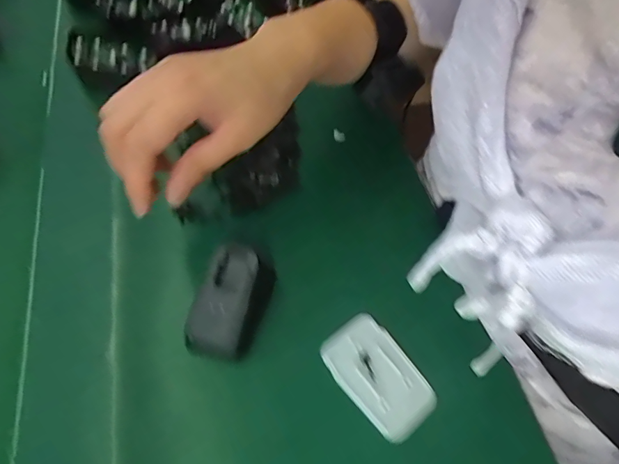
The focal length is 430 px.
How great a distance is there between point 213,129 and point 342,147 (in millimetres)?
165

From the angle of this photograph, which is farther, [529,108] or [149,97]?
[149,97]

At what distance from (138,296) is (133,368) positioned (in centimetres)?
4.7

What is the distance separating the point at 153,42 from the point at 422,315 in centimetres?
33.8

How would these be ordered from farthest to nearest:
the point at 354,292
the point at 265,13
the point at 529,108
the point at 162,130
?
the point at 265,13
the point at 354,292
the point at 162,130
the point at 529,108

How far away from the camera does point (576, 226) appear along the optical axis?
0.559 ft

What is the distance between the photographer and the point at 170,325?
31.8 cm

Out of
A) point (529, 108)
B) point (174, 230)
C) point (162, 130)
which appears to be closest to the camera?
point (529, 108)

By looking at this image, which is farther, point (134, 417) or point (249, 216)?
point (249, 216)

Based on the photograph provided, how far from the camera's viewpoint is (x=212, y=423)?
0.314 meters

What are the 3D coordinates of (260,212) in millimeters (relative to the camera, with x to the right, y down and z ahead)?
(-39, -16, 354)

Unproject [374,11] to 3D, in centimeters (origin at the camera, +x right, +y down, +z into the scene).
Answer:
(4.9, -16.6, 31.0)

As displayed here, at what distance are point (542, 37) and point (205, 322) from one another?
24.0 centimetres

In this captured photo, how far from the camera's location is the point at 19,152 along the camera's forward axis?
1.249ft

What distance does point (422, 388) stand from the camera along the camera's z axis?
0.272 metres

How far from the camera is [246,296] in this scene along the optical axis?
0.276 m

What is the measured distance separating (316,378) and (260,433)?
0.187 ft

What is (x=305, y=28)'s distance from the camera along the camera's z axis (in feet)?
0.930

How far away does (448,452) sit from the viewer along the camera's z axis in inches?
12.65

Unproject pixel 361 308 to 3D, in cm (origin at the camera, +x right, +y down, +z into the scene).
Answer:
(4.6, 6.7, 37.6)

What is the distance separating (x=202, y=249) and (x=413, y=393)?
0.184 meters

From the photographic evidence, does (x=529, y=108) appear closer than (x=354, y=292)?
Yes

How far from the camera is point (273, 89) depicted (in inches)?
10.28
